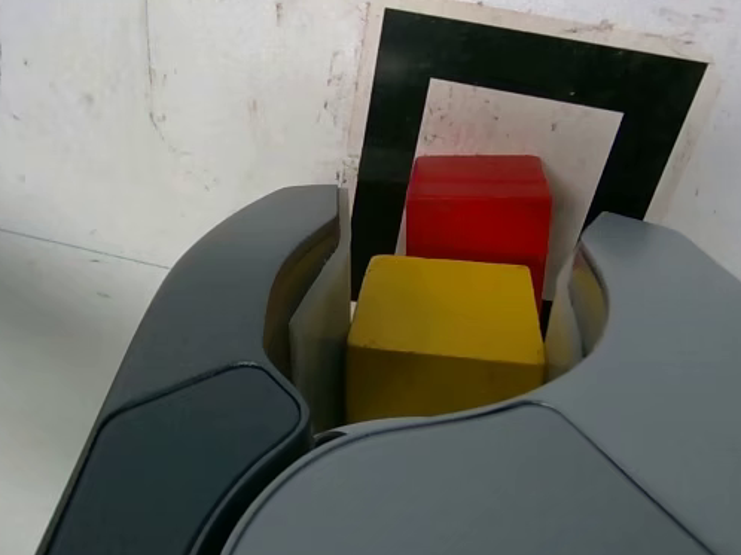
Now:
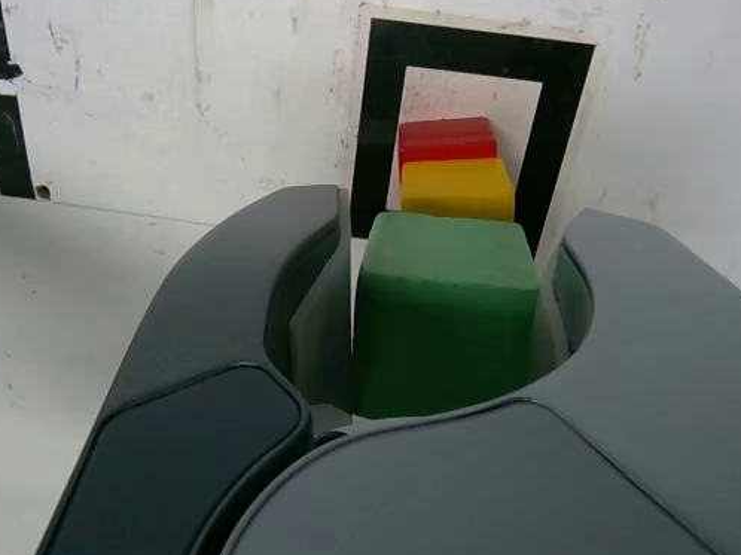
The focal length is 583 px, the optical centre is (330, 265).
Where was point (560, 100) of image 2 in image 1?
[647, 139]
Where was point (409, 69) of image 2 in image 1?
[435, 82]
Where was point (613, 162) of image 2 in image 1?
[715, 231]
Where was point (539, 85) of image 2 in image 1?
[618, 116]
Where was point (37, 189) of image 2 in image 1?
out of view
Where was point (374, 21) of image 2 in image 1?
[388, 13]
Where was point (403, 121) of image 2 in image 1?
[422, 153]
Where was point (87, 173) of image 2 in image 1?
[14, 191]
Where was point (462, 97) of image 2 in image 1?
[505, 126]
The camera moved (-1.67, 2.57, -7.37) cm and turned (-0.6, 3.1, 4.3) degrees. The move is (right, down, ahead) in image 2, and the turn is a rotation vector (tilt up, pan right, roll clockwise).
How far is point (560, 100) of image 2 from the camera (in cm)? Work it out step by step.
Match in image 1: (647, 139)
Lens distortion: small
Corrected for the turn = (647, 139) rotated by (0.6, -3.1, -4.3) degrees = (598, 114)
Disparity in x = 598 - 560 = 38 px
Pixels from centre = 598 - 330 = 268 px
Depth = (focal length · move right - pixels from centre · move ahead) / disparity = (583 · (-1.67) - 268 · (-7.37)) / 38 = (-973.61 - (-1975.16)) / 38 = 1001.55 / 38 = 26.4 cm
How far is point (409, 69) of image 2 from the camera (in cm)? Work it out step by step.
Match in image 1: (435, 82)
Lens distortion: small
Corrected for the turn = (435, 82) rotated by (0.6, -3.1, -4.3) degrees = (389, 71)
Disparity in x = 389 - 409 = -20 px
Pixels from centre = 389 - 330 = 59 px
Depth = (focal length · move right - pixels from centre · move ahead) / disparity = (583 · (-1.67) - 59 · (-7.37)) / (-20) = (-973.61 - (-434.83)) / (-20) = -538.78 / (-20) = 26.9 cm
